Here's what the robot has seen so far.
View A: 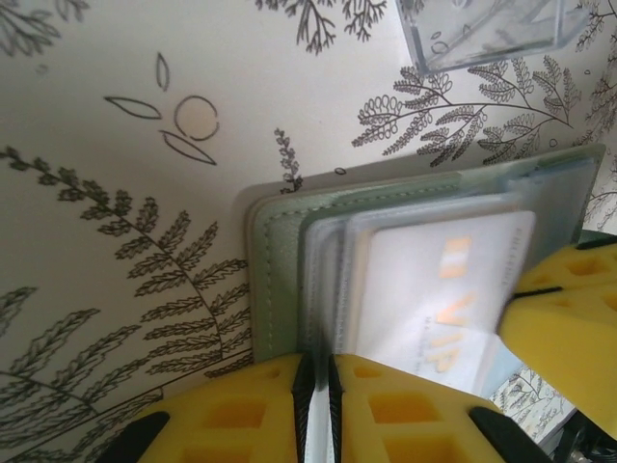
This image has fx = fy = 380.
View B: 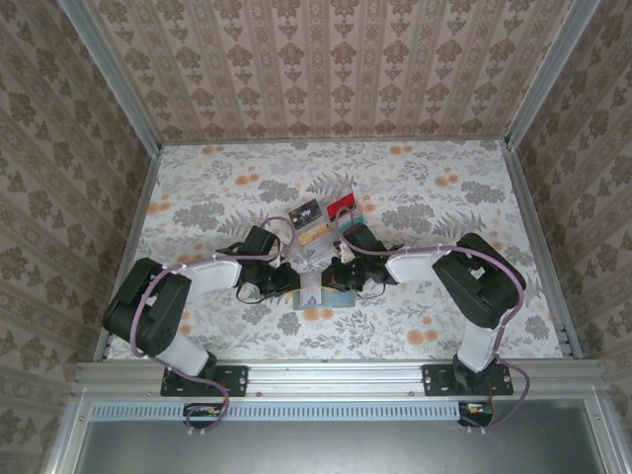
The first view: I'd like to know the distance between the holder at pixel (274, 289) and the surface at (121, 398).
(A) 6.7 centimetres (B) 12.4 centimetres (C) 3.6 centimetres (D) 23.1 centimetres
(C)
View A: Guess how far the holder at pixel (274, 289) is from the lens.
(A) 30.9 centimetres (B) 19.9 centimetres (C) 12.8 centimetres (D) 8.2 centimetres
(D)
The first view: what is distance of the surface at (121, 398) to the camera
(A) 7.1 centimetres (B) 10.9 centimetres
(A)
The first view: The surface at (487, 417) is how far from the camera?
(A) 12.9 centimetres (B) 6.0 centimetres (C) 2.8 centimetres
(B)
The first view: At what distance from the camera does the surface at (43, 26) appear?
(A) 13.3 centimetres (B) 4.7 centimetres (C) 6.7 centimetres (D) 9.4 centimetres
(B)
